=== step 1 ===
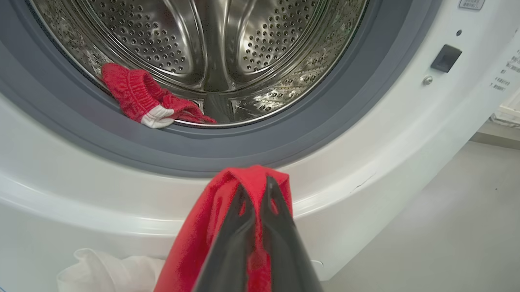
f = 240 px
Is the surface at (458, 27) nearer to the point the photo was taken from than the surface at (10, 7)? Nope.
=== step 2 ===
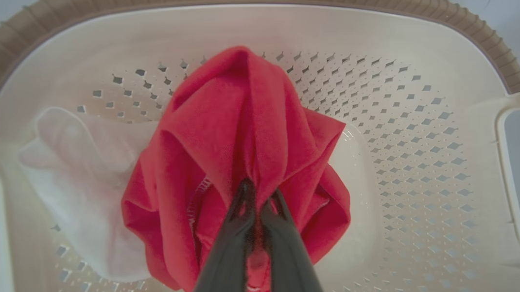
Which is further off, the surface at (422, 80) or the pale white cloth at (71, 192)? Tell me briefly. My answer is the surface at (422, 80).
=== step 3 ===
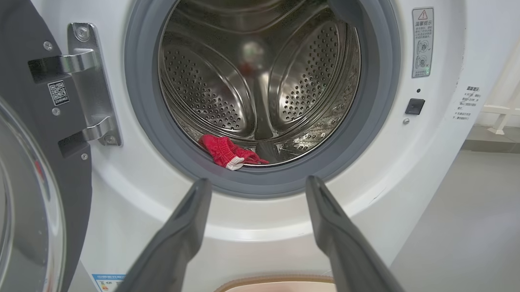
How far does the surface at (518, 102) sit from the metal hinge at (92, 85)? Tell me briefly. About 75.7in, straight-line.
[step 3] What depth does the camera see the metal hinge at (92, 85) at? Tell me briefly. I'd estimate 10.5in.
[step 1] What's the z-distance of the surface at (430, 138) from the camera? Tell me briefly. It's roughly 10.4in from the lens.
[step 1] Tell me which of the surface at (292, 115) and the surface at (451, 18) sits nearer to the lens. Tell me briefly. The surface at (451, 18), I think.
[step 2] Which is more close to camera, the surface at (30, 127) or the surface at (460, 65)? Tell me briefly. Going with the surface at (30, 127).
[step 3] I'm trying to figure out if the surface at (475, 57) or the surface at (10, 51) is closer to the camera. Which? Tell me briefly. Looks like the surface at (10, 51).
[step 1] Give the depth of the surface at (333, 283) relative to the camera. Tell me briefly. Its depth is about 20.8in.
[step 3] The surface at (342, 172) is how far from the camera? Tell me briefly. About 15.0in from the camera.
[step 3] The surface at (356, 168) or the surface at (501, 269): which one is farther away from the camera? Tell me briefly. Looks like the surface at (501, 269).
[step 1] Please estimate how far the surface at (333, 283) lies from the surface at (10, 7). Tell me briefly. Around 25.8in, point to point.
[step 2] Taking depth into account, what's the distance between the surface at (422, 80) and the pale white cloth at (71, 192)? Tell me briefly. About 10.4in, straight-line.
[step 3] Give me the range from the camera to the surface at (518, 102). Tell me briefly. About 49.5in.
